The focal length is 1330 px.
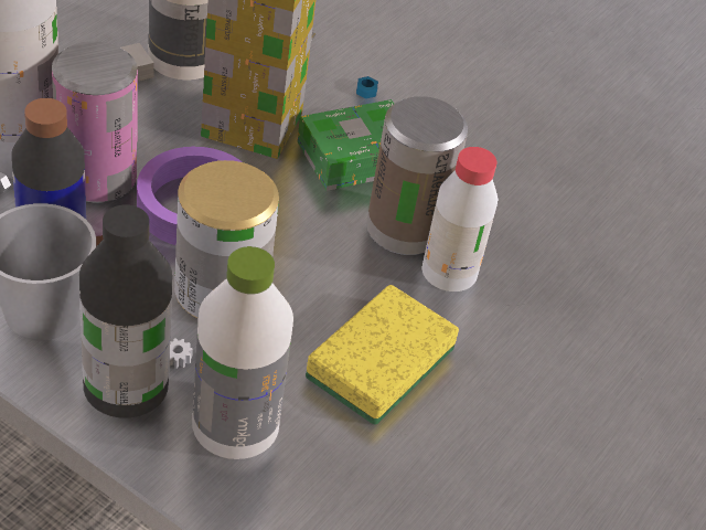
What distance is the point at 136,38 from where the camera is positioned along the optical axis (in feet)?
4.170

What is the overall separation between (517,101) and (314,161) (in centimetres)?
23.2

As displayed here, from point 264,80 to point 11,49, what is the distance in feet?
0.691

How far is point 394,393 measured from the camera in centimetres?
97.6

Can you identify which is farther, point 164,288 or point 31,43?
point 31,43

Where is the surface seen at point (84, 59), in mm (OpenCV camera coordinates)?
(-211, -161, 1044)

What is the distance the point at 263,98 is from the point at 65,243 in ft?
0.740

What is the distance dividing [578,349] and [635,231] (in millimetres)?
159

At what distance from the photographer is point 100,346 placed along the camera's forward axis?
0.907 m

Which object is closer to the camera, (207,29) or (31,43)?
(31,43)

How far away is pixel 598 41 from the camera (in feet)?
4.467

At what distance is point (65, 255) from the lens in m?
1.014

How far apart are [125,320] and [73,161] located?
0.168 metres

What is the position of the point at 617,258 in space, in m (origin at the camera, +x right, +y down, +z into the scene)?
(0.226, -0.005, 1.138)

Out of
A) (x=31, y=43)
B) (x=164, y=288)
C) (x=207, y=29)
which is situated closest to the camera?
(x=164, y=288)

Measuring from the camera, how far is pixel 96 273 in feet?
2.870

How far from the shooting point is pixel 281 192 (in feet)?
3.756

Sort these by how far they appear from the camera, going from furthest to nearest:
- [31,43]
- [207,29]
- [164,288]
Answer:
1. [207,29]
2. [31,43]
3. [164,288]

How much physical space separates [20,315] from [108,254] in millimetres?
142

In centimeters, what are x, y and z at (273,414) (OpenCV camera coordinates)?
(-5.6, 10.4, 92.8)

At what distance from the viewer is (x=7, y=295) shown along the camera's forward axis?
0.959m

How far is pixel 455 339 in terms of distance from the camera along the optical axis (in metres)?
1.031

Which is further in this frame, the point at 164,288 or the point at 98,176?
the point at 98,176
